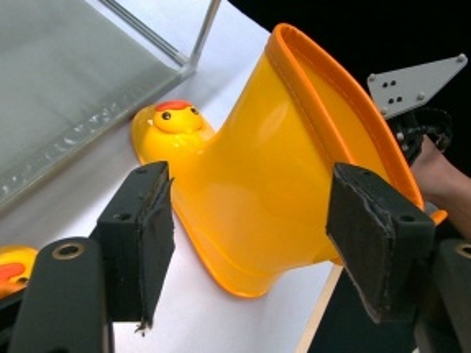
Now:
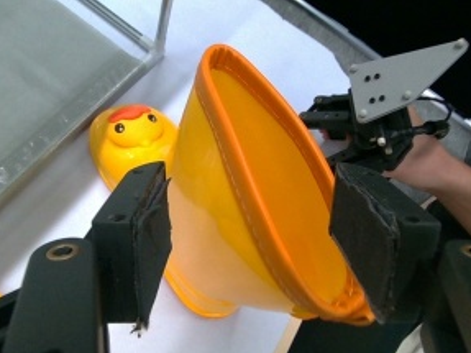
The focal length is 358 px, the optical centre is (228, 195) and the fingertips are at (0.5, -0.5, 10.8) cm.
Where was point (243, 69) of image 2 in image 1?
[309, 49]
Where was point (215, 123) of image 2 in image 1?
[295, 88]
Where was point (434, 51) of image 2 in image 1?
[440, 64]
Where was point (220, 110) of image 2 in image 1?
[301, 75]
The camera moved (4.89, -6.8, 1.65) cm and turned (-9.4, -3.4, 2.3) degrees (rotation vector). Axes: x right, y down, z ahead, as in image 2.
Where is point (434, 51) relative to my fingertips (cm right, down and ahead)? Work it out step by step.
Match in image 1: (440, 64)
Lens distortion: small
Without the rotation = (440, 64) rotated by (9.4, 3.4, -2.3) degrees = (482, -25)
Shift in y = -25 - 51 = -76 px
Pixels from centre = -25 - 195 = -220 px
Depth = (focal length * move down - pixels from centre * move ahead) / shift = (358 * (-6.8) - (-220) * 1.65) / (-76) = (-2434.4 - (-363)) / (-76) = -2071.4 / (-76) = 27.3 cm
Right of the camera: about 15.9 cm
Down from the camera: about -11.1 cm
Offset = (right, down, depth) - fingertips = (15.9, -11.1, 27.3) - (0.5, -0.5, 10.8) = (15.4, -10.6, 16.5) cm
Is that point where the fingertips would close? no
